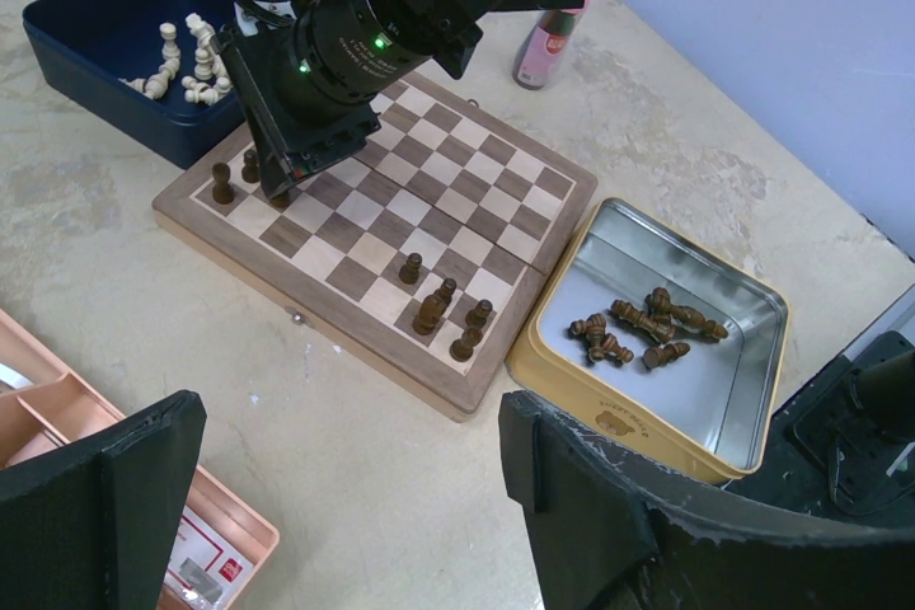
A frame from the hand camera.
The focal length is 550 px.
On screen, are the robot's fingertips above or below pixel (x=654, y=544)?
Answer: The robot's fingertips appear above pixel (x=654, y=544) in the picture.
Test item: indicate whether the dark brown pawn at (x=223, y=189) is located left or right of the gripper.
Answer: left
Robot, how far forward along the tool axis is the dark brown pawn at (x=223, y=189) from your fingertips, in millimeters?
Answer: Roughly 265 millimeters ahead of the tips.
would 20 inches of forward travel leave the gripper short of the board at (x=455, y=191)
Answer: no
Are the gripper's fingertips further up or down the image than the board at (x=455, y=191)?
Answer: In the image, the gripper's fingertips appear further down.
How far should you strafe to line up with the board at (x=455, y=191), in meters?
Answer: Should be 0.068 meters to the right.
